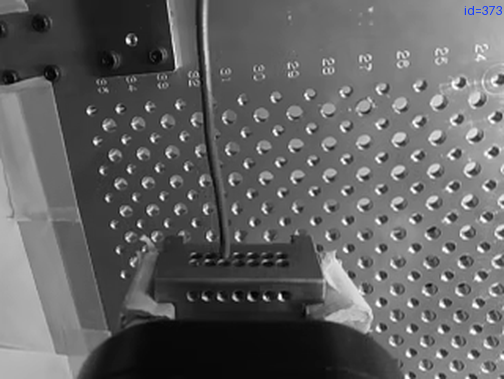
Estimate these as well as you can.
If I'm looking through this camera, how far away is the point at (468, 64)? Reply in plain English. Around 26.5 centimeters.
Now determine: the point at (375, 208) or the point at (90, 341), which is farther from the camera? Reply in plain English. The point at (90, 341) lies farther out.
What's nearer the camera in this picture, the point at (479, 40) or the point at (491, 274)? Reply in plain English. The point at (479, 40) is closer.
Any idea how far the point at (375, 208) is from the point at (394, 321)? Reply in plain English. They're about 8.3 centimeters apart.
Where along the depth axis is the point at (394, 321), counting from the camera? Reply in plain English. Roughly 32.4 centimeters.
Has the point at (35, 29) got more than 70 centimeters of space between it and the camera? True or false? false
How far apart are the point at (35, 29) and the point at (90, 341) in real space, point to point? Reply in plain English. Somewhere around 23.3 centimeters.
